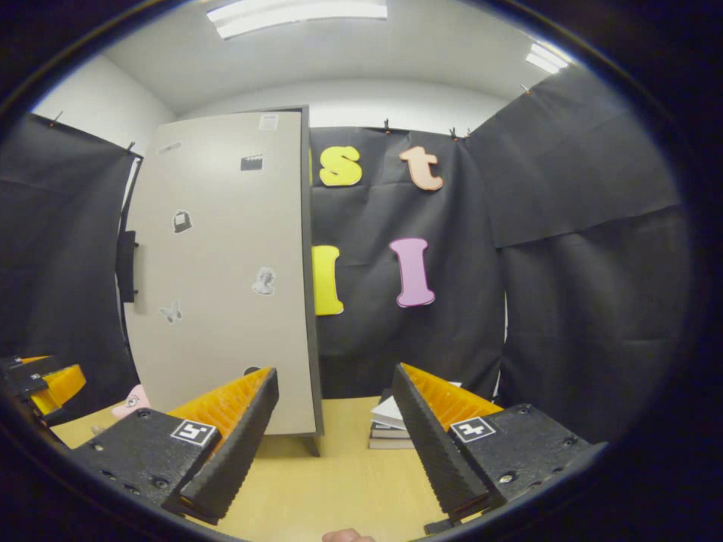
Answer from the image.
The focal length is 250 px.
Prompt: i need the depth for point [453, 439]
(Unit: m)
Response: 0.065 m

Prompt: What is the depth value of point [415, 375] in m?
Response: 0.126 m

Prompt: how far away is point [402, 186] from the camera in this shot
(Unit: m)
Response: 0.943 m

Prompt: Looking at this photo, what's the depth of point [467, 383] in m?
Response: 0.826 m

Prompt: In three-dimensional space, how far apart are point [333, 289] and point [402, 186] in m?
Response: 0.555 m

